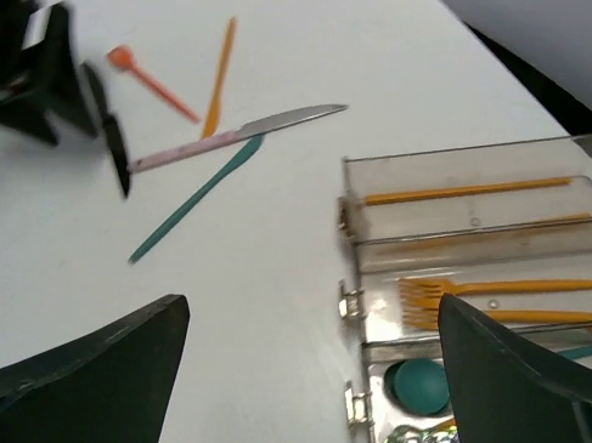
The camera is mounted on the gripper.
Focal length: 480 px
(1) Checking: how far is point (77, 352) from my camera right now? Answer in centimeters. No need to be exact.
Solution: 10
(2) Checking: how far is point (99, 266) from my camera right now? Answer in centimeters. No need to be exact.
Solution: 47
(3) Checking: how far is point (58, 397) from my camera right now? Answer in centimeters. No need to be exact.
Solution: 8
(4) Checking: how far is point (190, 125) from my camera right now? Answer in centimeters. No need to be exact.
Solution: 54
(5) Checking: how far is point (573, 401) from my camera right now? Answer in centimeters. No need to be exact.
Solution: 7
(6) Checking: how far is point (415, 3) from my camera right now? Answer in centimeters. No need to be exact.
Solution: 57
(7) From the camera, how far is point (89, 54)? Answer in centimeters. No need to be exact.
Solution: 62
